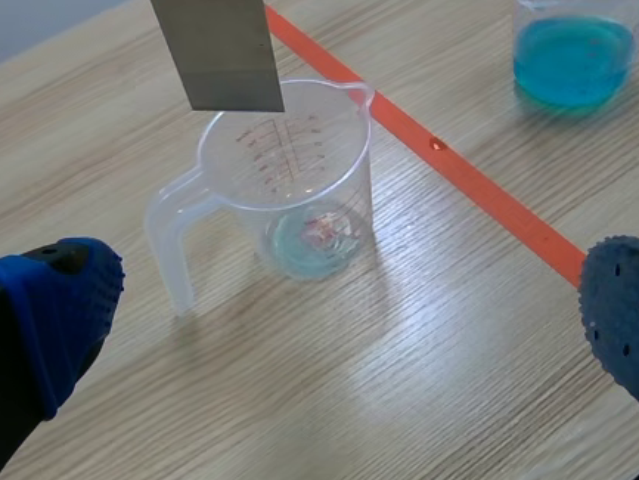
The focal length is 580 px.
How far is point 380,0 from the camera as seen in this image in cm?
51.2

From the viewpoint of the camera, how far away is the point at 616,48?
13.85 inches

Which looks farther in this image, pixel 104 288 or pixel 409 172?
pixel 409 172

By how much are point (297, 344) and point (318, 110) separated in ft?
0.440

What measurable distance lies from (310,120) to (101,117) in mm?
234

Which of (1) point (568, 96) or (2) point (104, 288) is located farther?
(1) point (568, 96)

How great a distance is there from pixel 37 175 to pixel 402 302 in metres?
0.311

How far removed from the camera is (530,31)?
14.38 inches

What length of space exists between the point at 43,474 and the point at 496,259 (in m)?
0.280

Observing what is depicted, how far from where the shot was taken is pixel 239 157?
342 millimetres

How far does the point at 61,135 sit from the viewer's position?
48.0 centimetres

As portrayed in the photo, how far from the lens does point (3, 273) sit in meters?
0.084

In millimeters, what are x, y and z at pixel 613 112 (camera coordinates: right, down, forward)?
(195, -84, 386)

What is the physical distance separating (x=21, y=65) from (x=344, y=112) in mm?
398

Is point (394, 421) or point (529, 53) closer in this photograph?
point (394, 421)

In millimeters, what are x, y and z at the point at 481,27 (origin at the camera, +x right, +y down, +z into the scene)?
(129, -170, 464)

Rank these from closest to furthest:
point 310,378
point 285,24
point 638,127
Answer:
point 310,378 → point 638,127 → point 285,24

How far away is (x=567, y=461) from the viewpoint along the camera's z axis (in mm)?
269

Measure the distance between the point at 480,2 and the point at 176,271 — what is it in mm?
342

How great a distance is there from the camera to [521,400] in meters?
0.289

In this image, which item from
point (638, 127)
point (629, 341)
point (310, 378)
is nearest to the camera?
point (629, 341)

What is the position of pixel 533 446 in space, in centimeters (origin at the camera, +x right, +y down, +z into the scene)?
(10.1, 9.8, 27.6)

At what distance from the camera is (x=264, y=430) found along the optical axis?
304 mm
